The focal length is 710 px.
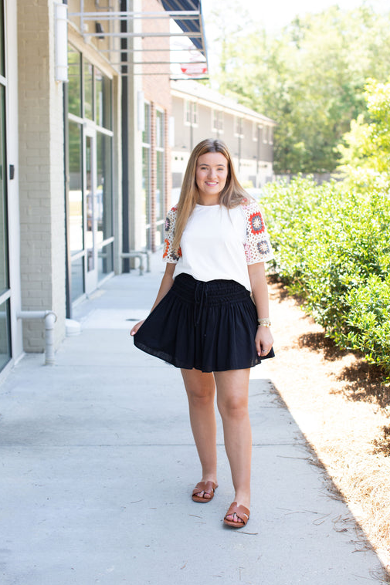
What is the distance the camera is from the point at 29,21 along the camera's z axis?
653 centimetres

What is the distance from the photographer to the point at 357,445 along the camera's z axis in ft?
14.5

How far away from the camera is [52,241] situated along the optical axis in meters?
6.75

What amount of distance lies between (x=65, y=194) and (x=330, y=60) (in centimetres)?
5106

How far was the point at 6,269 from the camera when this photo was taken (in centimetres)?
628

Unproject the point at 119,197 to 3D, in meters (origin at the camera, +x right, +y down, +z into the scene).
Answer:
(-1.39, -1.73, 12.98)

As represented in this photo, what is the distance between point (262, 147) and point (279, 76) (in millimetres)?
8518

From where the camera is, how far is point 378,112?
11579 millimetres

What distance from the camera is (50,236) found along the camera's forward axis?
671 cm

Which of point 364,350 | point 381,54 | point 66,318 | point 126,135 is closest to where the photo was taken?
point 364,350

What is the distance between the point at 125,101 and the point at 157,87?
15.0 feet

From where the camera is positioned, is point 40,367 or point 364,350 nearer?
point 364,350

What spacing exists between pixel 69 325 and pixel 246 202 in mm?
4590

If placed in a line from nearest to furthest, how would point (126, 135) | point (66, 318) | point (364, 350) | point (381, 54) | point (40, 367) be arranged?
point (364, 350), point (40, 367), point (66, 318), point (126, 135), point (381, 54)

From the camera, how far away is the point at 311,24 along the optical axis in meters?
63.2

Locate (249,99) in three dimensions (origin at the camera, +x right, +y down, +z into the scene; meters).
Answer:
(4.42, -15.52, 57.16)

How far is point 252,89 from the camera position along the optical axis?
189 ft

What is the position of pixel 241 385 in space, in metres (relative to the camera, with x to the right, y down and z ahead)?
(0.22, 0.45, 3.43)

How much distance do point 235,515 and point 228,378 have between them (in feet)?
2.15

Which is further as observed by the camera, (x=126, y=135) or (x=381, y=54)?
(x=381, y=54)

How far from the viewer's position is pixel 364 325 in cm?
501

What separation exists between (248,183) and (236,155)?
2.59 metres

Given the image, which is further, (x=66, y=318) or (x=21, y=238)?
(x=66, y=318)
